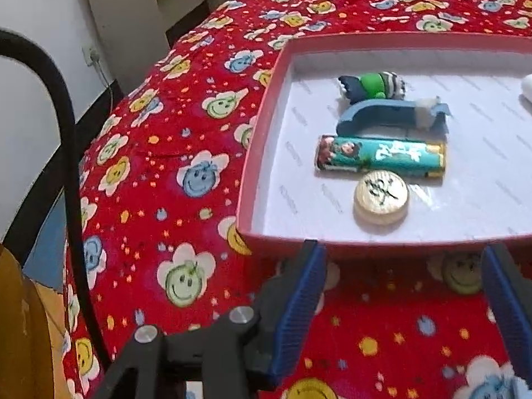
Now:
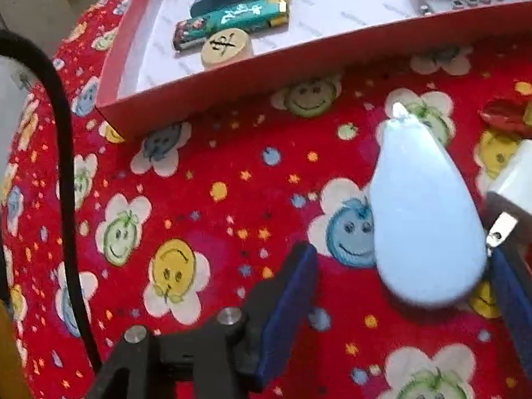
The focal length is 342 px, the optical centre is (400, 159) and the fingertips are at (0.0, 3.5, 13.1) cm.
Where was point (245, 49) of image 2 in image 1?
[407, 207]
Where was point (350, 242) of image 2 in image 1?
out of view
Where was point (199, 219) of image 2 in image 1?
[346, 368]
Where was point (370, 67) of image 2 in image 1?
[519, 251]
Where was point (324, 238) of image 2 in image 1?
out of view
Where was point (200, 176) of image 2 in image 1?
[348, 327]
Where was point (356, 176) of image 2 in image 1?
[499, 356]
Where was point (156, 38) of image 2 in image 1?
[287, 137]
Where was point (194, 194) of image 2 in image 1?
[341, 343]
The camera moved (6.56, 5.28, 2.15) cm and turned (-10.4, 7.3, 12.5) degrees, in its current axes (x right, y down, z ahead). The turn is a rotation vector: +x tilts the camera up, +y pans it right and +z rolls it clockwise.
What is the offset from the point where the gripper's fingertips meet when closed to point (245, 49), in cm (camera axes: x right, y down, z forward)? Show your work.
Same point in image 1: (407, 207)
Lens distortion: too large to triangulate
Depth by eye ~ 16.7 cm
Right of the camera ~ -8.5 cm
Down from the camera ~ -6.0 cm
From the fingertips = (right, down, depth) - fingertips = (-8.5, -6.0, 16.7) - (0.0, 3.5, 13.1) = (-8.5, -9.5, 3.6) cm
Between the fingers? no
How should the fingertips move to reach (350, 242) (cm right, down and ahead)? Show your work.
Same point in image 1: out of view, so can't triangulate
Depth by eye ~ 13.1 cm
Right of the camera = (x - centre x) * depth / focal length = (350 - 400) * 13.1 / 342 = -1.9 cm
Down from the camera = (y - centre y) * depth / focal length = (242 - 159) * 13.1 / 342 = 3.2 cm
From the fingertips = (right, down, depth) - fingertips = (-1.9, 3.2, 13.1) - (0.0, 3.5, 13.1) = (-1.9, -0.3, 0.0) cm
Between the fingers? yes
